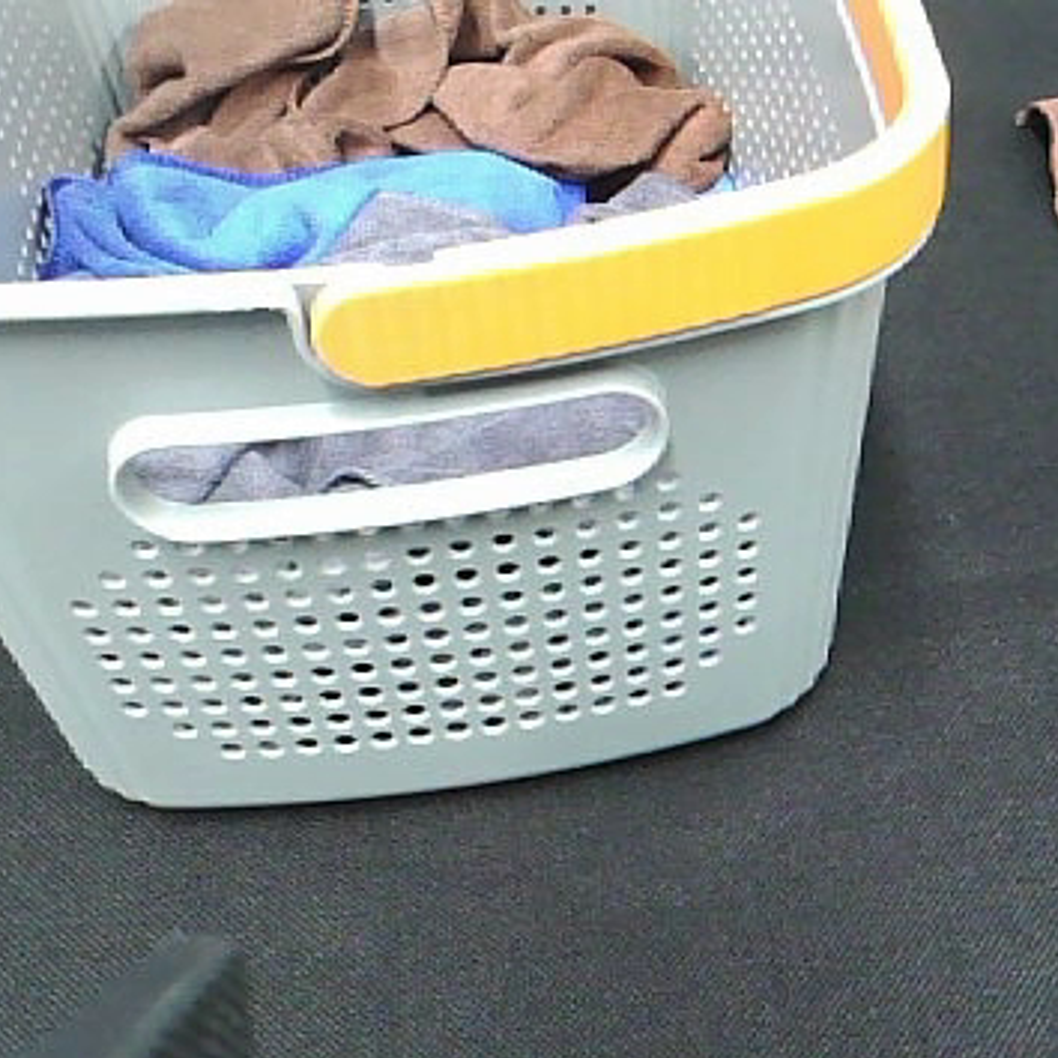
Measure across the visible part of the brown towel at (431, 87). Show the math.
Real size ≈ 22.5 cm
Opposite edges: (129, 77), (714, 97)
Apparent size = √((714 − 129)² + (97 − 77)²) = 585 px
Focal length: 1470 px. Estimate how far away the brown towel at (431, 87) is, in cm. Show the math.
Distance from the camera = focal length × real size / apparent size = 1470 × 22.5 / 585 = 56.5 cm
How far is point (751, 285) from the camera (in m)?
0.291
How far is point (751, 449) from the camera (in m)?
0.343
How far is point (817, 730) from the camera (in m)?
0.445
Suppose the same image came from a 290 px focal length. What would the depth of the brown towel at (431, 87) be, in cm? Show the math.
Distance from the camera = focal length × real size / apparent size = 290 × 22.5 / 585 = 11.2 cm
